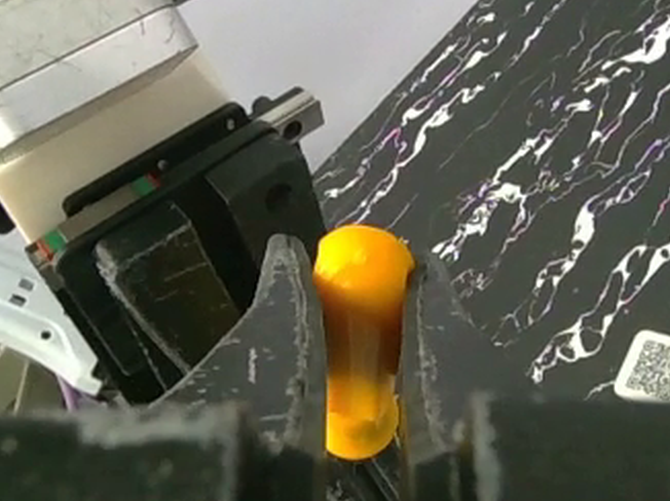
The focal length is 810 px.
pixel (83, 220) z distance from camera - 7.3 inches
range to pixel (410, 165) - 26.3 inches
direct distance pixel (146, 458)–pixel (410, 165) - 25.1 inches
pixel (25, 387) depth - 28.8 inches
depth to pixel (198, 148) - 7.8 inches
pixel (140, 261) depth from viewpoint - 7.0 inches
